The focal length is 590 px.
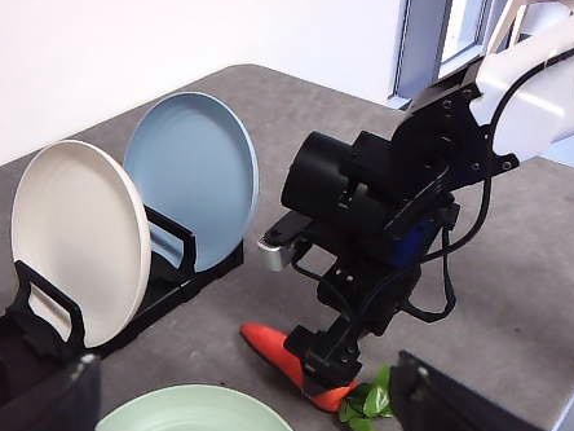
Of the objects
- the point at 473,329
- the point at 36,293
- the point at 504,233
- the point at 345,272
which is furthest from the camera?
the point at 504,233

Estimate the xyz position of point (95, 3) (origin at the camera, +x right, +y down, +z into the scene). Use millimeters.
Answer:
(-293, -322, 903)

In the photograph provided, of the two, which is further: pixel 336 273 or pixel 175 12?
pixel 175 12

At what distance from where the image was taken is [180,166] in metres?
0.677

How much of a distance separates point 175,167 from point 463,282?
0.355 metres

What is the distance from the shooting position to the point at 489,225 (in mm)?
768

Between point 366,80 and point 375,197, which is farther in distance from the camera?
point 366,80

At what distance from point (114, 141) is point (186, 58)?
25.2cm

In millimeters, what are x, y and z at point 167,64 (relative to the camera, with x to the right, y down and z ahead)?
(-215, -271, 1063)

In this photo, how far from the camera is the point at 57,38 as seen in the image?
2.870 ft

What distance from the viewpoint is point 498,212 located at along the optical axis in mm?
790

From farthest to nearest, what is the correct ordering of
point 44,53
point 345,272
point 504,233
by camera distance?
point 44,53 > point 504,233 > point 345,272

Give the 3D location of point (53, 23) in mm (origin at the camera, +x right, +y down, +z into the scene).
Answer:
(-342, -280, 863)

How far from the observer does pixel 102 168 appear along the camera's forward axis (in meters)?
0.547

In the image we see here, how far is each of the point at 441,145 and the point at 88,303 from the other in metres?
0.366

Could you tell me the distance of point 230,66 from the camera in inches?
46.17

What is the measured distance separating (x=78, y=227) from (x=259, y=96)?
0.553 m

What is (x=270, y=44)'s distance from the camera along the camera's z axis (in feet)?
4.148

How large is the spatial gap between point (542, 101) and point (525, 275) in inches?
14.57

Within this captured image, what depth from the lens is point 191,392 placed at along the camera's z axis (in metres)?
0.518

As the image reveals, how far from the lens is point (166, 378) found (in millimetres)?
554

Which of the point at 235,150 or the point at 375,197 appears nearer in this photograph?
the point at 375,197

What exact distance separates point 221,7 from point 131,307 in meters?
0.755
